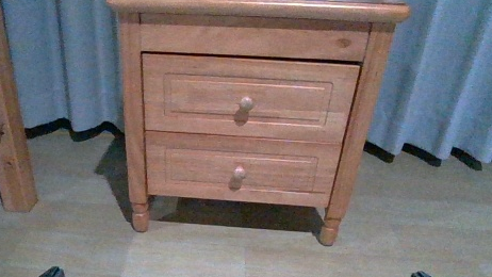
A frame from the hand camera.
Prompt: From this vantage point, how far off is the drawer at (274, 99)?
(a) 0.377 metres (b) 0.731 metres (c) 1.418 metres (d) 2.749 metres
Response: b

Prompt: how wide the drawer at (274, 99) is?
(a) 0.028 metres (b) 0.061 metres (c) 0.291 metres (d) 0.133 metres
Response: d

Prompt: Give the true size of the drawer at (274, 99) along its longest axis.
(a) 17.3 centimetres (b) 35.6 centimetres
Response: b

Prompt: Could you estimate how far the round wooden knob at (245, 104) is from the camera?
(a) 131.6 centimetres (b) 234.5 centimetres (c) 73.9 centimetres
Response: c

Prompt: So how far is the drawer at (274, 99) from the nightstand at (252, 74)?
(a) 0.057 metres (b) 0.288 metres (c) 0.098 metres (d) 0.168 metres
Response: a

